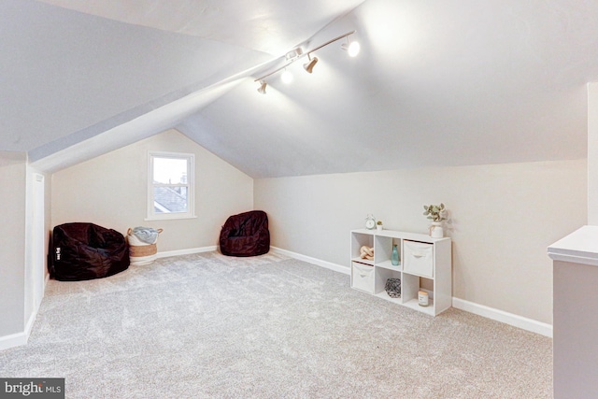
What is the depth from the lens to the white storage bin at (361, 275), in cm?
356.1
